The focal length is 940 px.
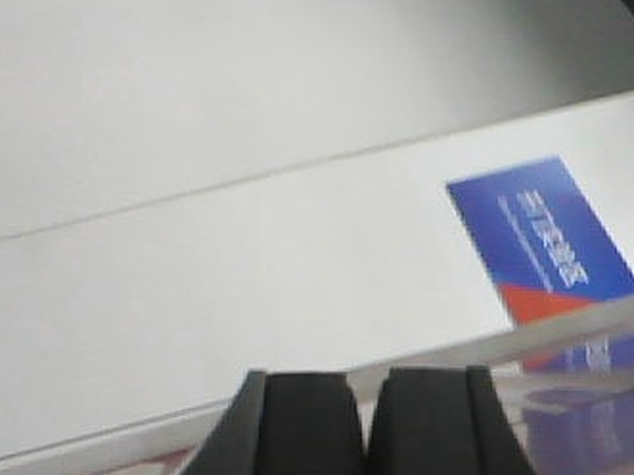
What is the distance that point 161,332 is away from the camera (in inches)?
73.31

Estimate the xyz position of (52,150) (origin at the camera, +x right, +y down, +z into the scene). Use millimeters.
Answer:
(-772, -257, 2823)

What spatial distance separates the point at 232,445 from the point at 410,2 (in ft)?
10.383

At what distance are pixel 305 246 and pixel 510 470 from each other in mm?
1847

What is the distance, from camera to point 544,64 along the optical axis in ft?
9.503

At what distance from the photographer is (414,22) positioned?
3068mm

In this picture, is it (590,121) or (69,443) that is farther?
(590,121)

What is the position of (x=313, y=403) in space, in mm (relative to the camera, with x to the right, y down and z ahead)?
(0, 19, 110)

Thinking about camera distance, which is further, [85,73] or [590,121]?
[85,73]

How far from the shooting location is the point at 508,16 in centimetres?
306.1

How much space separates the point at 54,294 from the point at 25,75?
1390 millimetres

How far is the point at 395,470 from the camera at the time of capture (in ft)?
0.311

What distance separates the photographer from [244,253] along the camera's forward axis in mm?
1930

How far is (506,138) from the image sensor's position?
81.31 inches

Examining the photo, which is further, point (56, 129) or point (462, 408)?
point (56, 129)

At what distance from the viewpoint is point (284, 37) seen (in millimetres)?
3056

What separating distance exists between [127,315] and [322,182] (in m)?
0.491

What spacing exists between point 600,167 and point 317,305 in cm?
67.2

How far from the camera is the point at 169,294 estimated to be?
6.322 ft

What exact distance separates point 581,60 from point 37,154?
5.483ft

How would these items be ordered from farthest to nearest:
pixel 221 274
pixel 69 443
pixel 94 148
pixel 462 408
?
pixel 94 148, pixel 221 274, pixel 69 443, pixel 462 408

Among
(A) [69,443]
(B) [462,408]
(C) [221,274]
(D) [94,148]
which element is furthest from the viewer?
(D) [94,148]

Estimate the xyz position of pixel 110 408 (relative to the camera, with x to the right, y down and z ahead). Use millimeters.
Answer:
(-373, 310, 1764)
